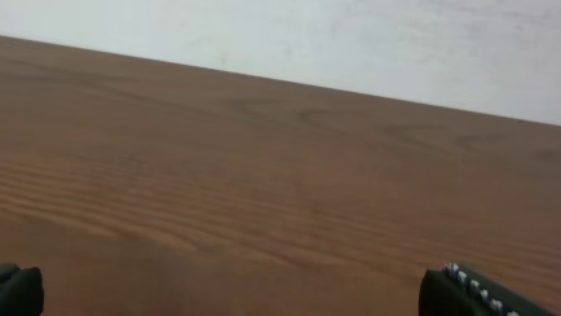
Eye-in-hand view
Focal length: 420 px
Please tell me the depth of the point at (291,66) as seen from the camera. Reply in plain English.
The point at (291,66) has a depth from the camera of 23.9 inches.
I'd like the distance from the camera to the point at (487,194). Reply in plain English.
Relative to the camera, the point at (487,194) sits at a depth of 18.2 inches.
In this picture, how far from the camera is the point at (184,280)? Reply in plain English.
The range from the camera to the point at (184,280) is 11.5 inches.
